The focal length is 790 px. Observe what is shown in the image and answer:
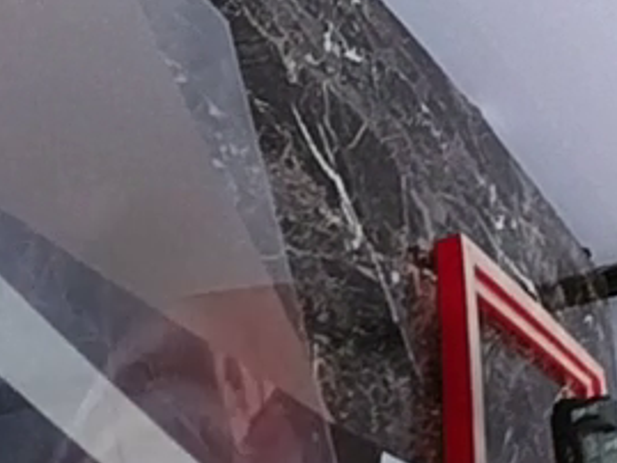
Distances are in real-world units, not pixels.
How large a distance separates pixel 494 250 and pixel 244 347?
338 millimetres

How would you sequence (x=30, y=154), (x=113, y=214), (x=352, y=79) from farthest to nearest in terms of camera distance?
(x=352, y=79) > (x=113, y=214) > (x=30, y=154)

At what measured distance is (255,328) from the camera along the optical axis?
31.7cm

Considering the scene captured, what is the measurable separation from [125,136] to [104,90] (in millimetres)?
19

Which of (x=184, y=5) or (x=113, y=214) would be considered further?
(x=184, y=5)

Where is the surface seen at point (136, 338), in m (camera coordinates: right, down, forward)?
(-0.058, 0.036, 0.261)

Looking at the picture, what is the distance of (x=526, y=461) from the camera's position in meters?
0.55

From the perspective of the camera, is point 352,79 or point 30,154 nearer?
point 30,154

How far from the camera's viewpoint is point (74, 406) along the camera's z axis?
0.23m

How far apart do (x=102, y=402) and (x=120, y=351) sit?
0.79 inches

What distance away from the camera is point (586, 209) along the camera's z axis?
0.85m

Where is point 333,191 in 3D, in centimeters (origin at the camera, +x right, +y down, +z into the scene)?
(1.3, -2.1, 41.2)

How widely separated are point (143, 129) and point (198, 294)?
67 mm

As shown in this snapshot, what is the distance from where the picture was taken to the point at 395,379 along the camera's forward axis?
41.2 centimetres

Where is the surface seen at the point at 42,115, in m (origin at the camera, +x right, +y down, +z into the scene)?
(-0.090, -0.040, 0.255)

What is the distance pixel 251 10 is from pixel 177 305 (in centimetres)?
18.1

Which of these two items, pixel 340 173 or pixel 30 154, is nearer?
pixel 30 154

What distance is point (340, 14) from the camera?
0.48m

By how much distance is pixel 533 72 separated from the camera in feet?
2.15

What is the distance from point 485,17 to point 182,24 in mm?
339

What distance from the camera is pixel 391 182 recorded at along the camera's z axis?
47.5 centimetres

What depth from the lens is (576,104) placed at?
0.69m

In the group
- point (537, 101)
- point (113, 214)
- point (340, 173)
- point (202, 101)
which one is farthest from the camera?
point (537, 101)
